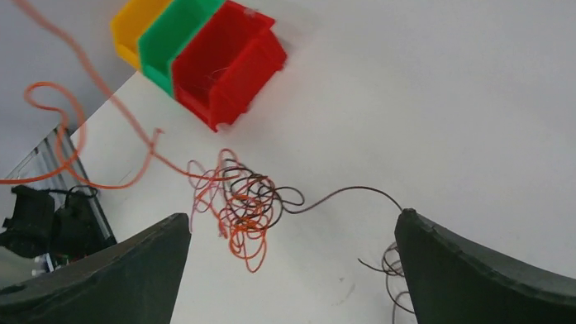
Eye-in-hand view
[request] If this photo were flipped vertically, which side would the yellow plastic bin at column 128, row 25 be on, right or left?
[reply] left
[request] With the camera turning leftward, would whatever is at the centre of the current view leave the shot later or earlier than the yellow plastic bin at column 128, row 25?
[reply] earlier
